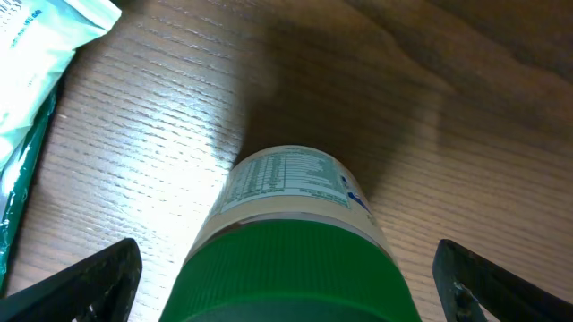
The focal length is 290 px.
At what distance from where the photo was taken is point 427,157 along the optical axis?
130 millimetres

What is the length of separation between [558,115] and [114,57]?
18.7 centimetres

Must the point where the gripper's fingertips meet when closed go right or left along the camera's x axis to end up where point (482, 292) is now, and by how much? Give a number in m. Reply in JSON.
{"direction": "right", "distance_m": 0.048}

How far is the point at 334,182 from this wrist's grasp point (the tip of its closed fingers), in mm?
32

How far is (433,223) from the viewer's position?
141 millimetres

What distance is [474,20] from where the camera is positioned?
0.361 feet

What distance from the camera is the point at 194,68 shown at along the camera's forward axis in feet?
0.39

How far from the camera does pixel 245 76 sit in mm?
119

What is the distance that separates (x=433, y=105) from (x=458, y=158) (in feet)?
0.09

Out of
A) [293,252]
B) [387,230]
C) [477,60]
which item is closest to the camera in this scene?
[293,252]

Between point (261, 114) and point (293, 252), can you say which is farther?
point (261, 114)

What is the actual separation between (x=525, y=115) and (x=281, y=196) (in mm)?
114

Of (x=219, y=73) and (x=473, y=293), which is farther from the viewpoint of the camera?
(x=219, y=73)

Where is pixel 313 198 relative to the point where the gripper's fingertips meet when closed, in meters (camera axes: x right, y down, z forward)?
(0.009, -0.024, -0.010)

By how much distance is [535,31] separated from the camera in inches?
4.36

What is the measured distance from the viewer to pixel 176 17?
11.2cm

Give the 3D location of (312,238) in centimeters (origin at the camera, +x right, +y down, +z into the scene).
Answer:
(0.7, 1.9, 6.9)

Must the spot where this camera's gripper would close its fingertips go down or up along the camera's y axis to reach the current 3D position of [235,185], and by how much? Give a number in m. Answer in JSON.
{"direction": "up", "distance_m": 0.026}

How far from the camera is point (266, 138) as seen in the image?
128 millimetres

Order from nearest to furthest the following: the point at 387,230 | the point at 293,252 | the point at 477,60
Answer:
1. the point at 293,252
2. the point at 477,60
3. the point at 387,230

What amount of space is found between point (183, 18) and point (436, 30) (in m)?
0.10

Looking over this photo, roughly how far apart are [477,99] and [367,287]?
3.98 inches

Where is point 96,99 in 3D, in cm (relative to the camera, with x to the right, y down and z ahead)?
(-8.1, -2.6, 12.4)

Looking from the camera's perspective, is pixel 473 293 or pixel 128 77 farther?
pixel 128 77

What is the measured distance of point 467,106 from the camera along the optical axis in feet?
0.40

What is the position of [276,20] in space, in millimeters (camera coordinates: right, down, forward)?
(-3, -54, 111)

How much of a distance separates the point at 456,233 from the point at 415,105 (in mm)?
71
